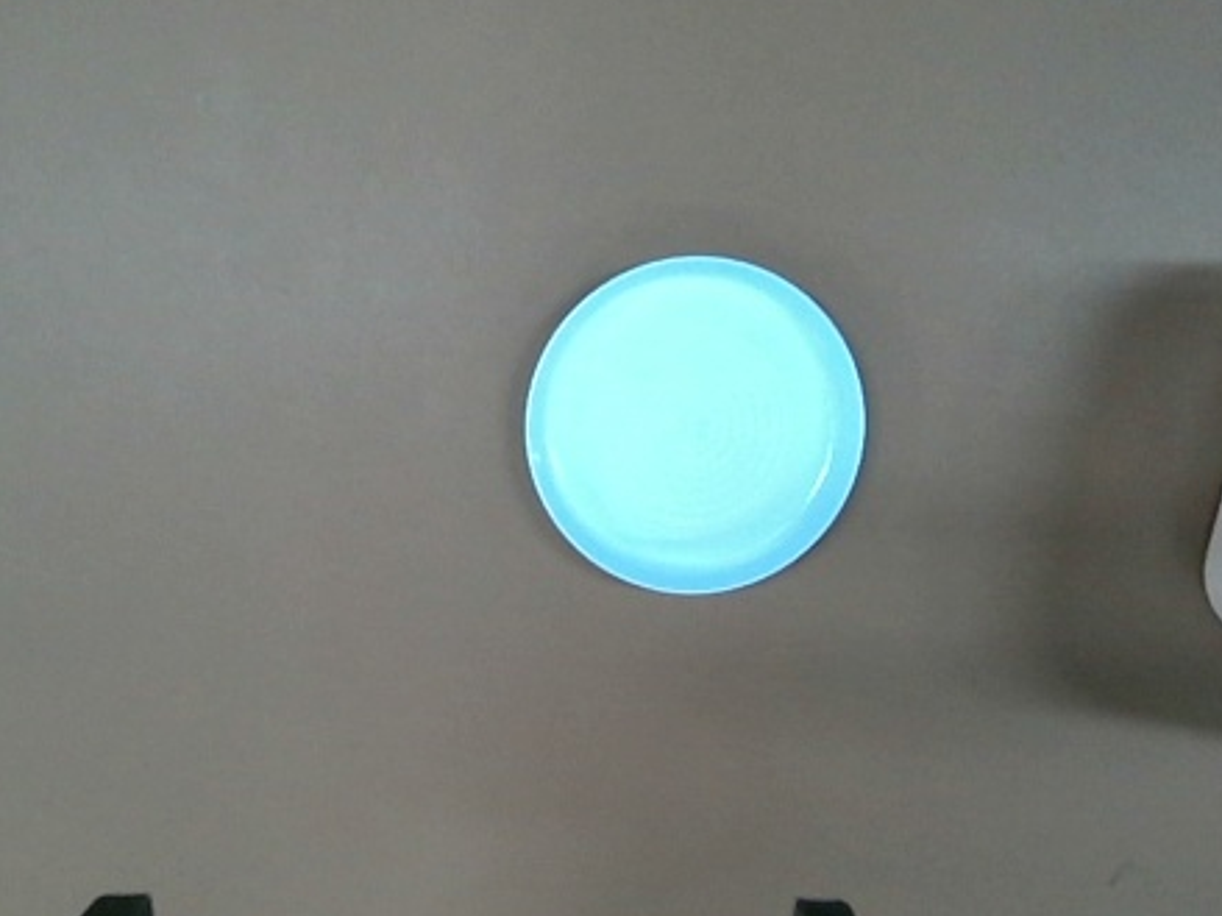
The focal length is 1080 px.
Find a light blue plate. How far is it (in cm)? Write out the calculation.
Location: (694, 407)
Endpoints: (527, 424), (864, 424)
Span in pixels = 864 - 527 = 337 px
Physical span: about 18.5 cm
Distance = focal length * physical span / span in pixels = 1080 * 18.5 / 337 = 59.3 cm
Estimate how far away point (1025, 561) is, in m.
0.613
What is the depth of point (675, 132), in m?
0.586
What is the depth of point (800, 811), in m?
0.648
